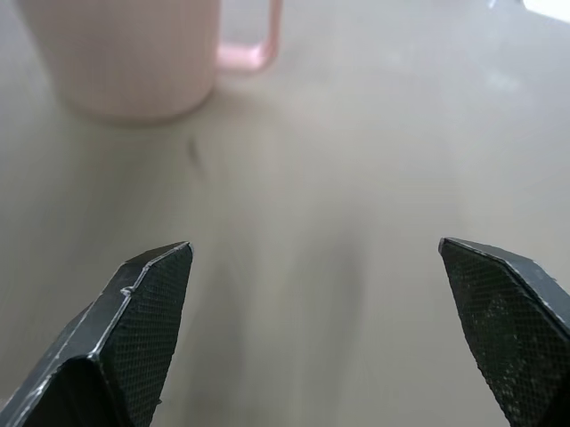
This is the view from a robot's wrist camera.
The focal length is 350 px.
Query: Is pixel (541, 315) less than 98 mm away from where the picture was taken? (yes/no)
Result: yes
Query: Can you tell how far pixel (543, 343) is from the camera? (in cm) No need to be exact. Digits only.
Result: 6
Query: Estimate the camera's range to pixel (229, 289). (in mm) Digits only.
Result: 118
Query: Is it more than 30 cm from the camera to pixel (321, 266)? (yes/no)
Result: no
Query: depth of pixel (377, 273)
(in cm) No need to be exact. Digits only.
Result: 13
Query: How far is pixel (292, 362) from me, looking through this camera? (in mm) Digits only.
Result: 108
